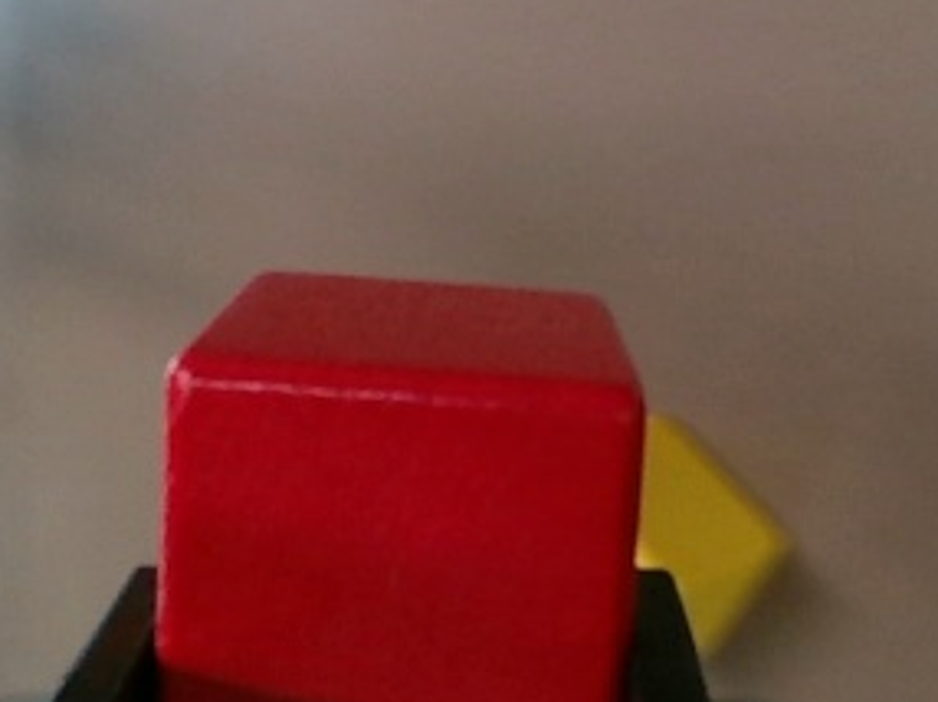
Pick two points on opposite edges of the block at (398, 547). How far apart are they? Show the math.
Physical span: about 4.9 cm
Edge pixels: (165, 533), (630, 562)
Span in pixels = sqrt((630 - 165)^2 + (562 - 533)^2) = 466 px
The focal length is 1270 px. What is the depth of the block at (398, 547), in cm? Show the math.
Depth = focal length * physical span / span in pixels = 1270 * 4.9 / 466 = 13.4 cm
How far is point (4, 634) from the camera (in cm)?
68.8
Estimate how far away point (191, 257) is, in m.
0.521
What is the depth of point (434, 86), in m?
0.408
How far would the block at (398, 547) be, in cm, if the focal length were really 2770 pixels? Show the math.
Depth = focal length * physical span / span in pixels = 2770 * 4.9 / 466 = 29.1 cm
